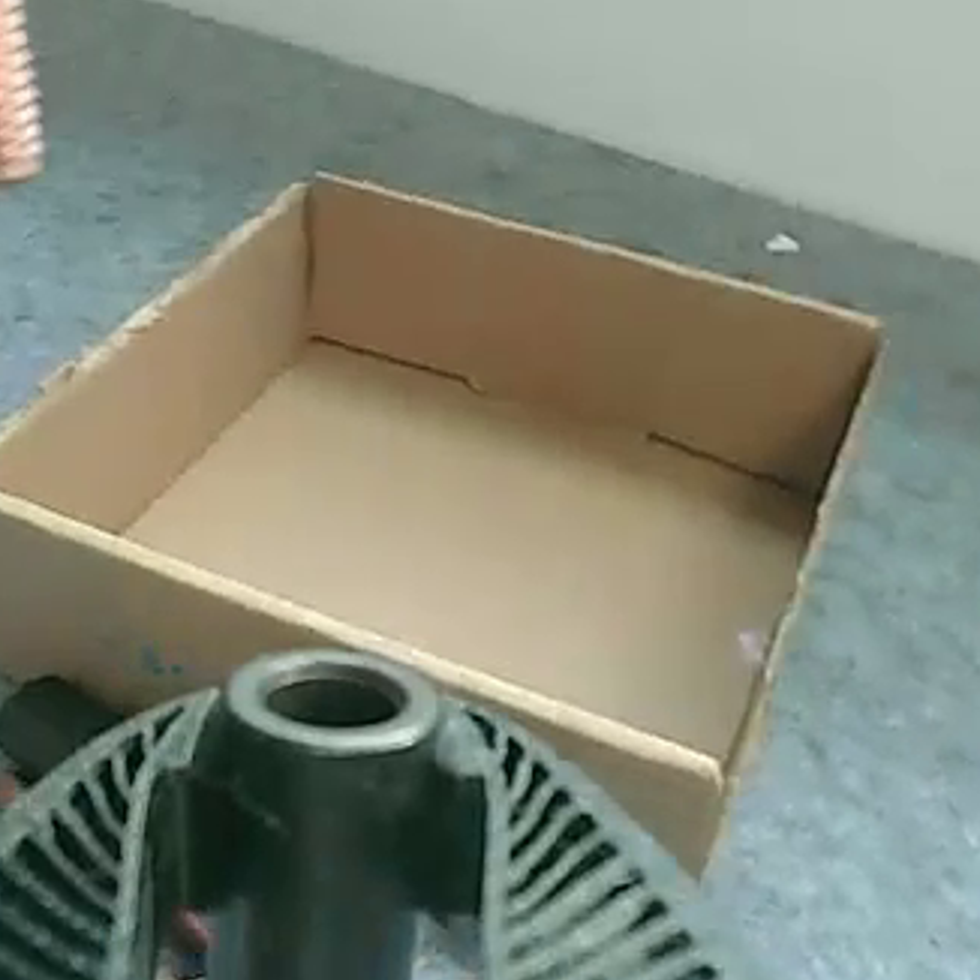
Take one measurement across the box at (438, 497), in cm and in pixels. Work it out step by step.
Real span ≈ 17.8 cm
Edges: (44, 387), (797, 597)
Apparent span = √((797 - 44)² + (597 - 387)²) = 782 px
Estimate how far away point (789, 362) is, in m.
0.32
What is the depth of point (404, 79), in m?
0.54
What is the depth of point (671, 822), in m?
0.21
